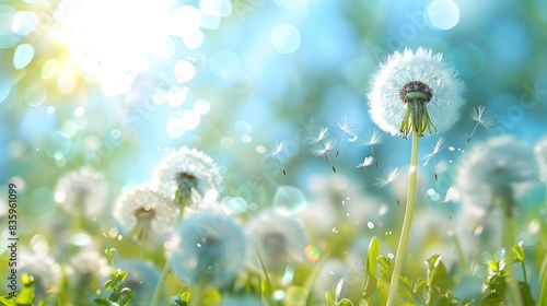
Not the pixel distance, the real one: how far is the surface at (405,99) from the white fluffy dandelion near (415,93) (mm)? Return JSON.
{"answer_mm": 6}
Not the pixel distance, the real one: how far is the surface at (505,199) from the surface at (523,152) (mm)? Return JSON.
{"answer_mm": 22}
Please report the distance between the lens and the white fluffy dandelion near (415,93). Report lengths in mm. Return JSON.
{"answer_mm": 404}
